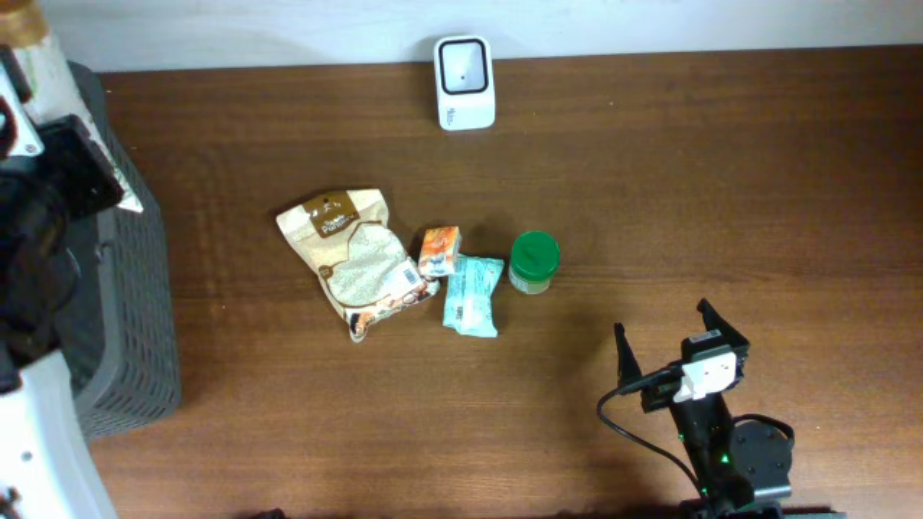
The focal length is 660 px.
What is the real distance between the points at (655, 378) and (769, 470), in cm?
14.6
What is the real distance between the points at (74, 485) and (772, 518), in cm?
60.2
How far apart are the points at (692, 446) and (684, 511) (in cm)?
8.6
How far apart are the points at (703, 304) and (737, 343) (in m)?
0.064
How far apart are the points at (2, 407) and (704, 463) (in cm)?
60.3
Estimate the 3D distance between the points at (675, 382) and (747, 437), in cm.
10.6
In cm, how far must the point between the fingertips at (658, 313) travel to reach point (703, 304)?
5.0
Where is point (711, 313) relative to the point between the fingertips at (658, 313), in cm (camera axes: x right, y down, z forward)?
5.3, -0.2, -2.5
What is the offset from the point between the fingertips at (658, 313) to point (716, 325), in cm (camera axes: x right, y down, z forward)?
5.4, 1.0, -3.5
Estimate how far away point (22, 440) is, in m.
0.340
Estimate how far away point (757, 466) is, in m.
0.590
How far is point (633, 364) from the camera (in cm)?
71.5
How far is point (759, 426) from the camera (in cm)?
60.7
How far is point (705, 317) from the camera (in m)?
0.761
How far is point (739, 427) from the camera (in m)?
0.606
